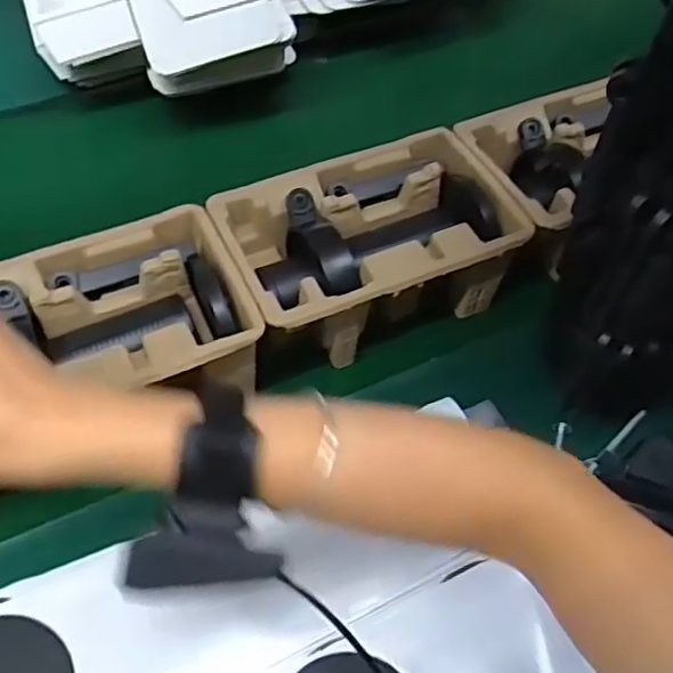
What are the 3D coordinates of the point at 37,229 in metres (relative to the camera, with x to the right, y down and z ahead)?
(-0.449, -0.160, 0.996)

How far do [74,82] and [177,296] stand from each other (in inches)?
15.75

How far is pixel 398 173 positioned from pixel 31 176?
600 millimetres

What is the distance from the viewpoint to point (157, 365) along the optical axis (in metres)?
0.44

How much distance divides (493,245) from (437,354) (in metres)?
0.12

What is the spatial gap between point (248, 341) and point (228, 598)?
0.543ft

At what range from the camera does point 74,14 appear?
757 mm

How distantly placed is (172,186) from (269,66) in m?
0.23

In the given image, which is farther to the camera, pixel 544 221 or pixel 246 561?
pixel 544 221

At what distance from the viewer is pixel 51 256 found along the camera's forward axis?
501 millimetres

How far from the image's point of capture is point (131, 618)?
409 mm

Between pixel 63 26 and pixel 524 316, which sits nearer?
pixel 524 316

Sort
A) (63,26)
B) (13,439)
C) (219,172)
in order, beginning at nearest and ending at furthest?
(13,439) → (63,26) → (219,172)

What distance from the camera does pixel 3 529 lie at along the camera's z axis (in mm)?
540

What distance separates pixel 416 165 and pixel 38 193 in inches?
24.49

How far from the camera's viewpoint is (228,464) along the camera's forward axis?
284 millimetres

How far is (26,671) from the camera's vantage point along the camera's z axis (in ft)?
1.29

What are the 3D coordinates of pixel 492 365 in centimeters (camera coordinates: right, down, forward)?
(13.0, 2.4, 55.5)

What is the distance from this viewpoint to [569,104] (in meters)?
0.63

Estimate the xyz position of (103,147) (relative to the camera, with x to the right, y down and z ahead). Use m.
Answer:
(-0.305, -0.247, 0.869)

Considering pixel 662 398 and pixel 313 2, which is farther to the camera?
pixel 313 2

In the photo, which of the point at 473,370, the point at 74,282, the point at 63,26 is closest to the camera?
the point at 74,282

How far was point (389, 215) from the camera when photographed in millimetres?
558
